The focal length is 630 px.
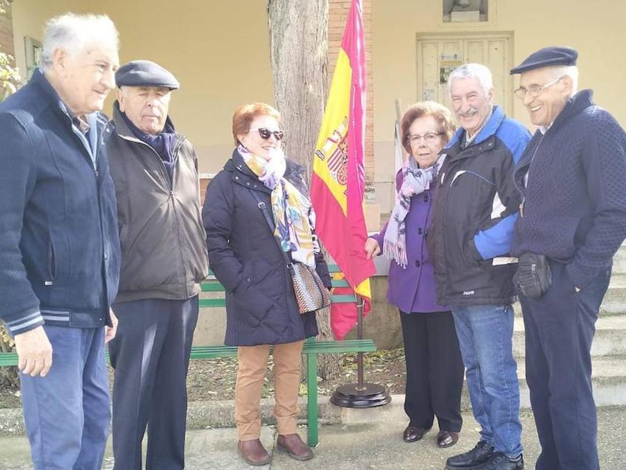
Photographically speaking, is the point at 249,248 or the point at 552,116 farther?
the point at 249,248

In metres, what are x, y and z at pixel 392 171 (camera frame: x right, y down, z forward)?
(1.10, -0.87, 8.70)

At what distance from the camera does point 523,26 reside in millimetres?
8542

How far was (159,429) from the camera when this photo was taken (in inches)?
121

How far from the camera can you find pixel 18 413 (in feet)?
13.3

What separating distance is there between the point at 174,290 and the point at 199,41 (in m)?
6.67

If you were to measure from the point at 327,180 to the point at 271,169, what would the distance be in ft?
2.08

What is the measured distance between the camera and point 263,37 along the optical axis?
8.75 metres

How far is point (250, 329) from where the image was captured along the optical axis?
10.8ft

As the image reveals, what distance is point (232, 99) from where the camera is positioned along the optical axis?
29.2 ft

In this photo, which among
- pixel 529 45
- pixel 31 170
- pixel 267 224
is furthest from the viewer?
pixel 529 45

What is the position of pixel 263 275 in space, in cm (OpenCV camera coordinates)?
(-26, 21, 327)

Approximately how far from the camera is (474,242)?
3.05 m

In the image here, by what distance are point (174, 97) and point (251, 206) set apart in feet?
20.1

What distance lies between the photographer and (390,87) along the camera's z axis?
860cm

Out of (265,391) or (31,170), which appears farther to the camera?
(265,391)

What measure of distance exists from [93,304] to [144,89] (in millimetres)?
1046

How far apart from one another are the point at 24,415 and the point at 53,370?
0.20 meters

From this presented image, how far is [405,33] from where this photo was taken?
8.55 m

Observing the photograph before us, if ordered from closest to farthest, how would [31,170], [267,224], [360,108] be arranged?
1. [31,170]
2. [267,224]
3. [360,108]

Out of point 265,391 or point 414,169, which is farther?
point 265,391

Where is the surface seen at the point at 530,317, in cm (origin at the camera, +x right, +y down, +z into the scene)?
(99, 38, 289)

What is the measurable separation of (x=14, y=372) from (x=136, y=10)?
5.81 m
